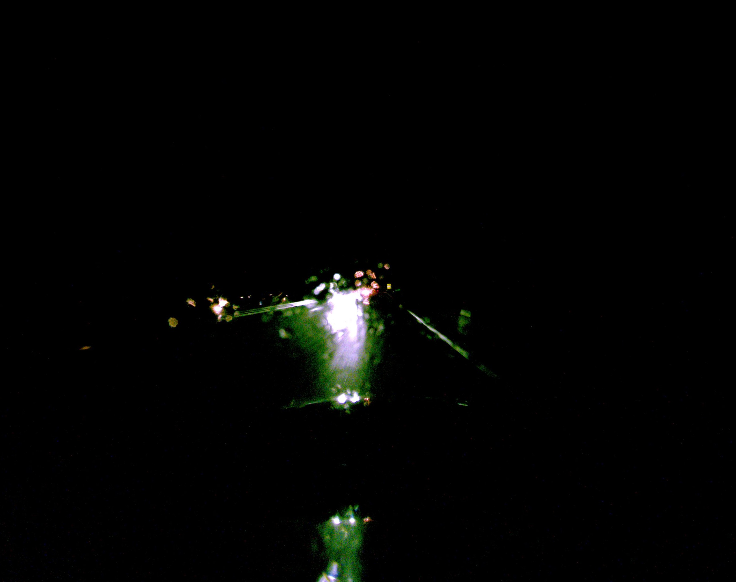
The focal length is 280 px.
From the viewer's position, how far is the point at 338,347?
7.35 metres

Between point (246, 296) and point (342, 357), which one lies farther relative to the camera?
point (246, 296)

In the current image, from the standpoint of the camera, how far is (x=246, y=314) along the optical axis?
12.2 metres

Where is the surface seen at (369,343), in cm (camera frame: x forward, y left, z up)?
(783, 11, -152)

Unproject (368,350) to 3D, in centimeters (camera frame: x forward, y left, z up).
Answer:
(691, 13, -152)

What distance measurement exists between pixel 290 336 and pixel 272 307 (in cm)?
733

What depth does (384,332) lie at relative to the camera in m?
9.79

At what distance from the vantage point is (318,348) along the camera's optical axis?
7.34 m

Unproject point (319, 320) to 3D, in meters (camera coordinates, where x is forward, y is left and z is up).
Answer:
(14.58, 2.84, -1.60)

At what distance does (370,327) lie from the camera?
440 inches

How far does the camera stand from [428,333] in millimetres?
9430

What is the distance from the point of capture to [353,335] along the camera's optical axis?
9254mm

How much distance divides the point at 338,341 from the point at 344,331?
6.23ft

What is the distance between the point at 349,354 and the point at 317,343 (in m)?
1.64

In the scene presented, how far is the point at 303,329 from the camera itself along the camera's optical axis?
11.0m

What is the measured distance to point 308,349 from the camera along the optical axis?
7070 millimetres

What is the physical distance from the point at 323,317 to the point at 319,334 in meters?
6.82

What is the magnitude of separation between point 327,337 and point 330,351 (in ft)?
7.49

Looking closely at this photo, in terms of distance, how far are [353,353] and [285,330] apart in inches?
196
